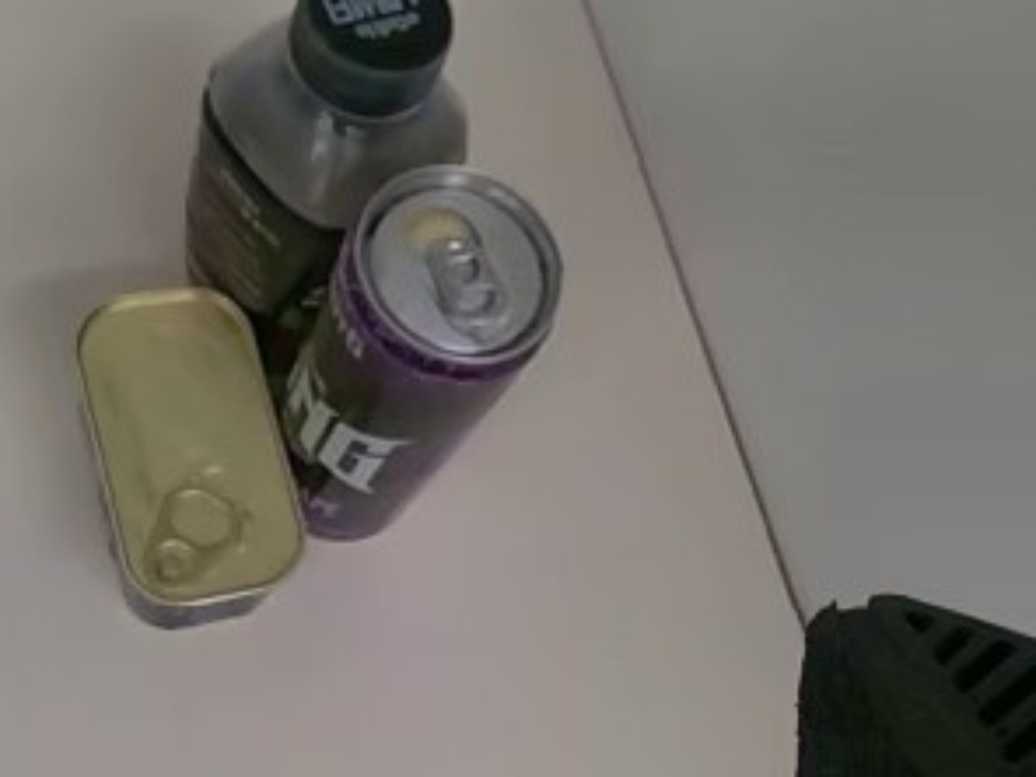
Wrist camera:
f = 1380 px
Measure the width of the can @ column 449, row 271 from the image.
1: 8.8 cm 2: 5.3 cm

2

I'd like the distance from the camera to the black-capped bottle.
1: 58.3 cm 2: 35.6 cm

2

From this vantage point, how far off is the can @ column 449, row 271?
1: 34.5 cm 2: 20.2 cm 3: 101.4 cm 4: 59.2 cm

1

